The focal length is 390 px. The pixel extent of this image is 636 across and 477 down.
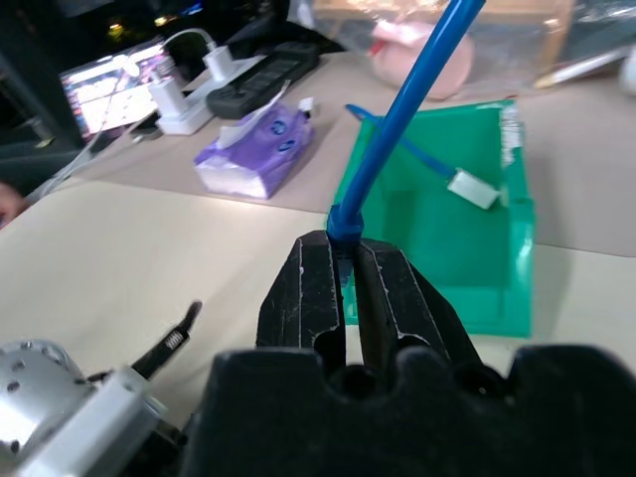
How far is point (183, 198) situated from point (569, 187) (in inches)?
16.45

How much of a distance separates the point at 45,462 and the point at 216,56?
65.4cm

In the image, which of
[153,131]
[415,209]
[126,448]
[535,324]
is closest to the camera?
[126,448]

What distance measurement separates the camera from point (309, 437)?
48 mm

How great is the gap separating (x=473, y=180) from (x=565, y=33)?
189 mm

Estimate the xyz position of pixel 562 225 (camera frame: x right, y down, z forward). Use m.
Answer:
(0.179, -0.008, 0.280)

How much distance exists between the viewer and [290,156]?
445 millimetres

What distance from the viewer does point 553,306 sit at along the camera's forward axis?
240 millimetres

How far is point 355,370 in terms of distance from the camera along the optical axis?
0.064m

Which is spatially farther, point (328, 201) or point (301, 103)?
point (301, 103)

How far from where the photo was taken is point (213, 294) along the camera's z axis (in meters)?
0.354

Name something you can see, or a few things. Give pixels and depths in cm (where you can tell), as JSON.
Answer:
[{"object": "white coupler", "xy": [473, 187], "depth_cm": 29.7}, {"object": "blue cable", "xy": [408, 99]}]

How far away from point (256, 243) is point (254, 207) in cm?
6.3

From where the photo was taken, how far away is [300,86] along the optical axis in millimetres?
656

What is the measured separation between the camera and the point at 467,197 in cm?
30.2

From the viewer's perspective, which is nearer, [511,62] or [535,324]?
[535,324]

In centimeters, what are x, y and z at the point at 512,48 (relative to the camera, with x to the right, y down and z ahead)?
(19.6, -18.5, 38.3)

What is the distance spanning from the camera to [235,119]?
60.5 centimetres
